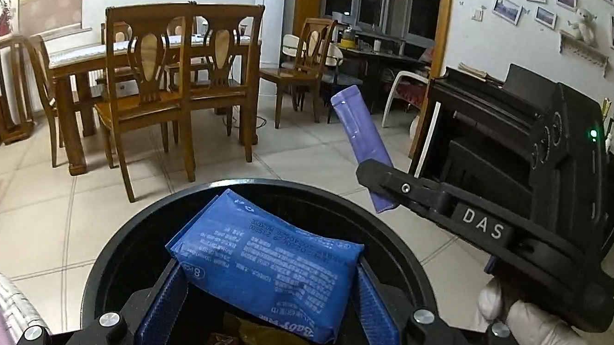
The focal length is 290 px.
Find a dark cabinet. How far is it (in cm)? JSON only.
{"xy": [494, 141], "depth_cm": 142.3}
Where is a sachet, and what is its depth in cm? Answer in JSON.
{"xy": [359, 141], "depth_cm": 21.4}
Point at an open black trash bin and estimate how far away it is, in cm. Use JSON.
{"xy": [117, 252], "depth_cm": 22.1}
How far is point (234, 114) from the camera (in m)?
2.584
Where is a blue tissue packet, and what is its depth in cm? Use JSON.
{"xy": [268, 260], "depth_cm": 10.6}
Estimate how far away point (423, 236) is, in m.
1.461
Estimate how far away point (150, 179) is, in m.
1.731
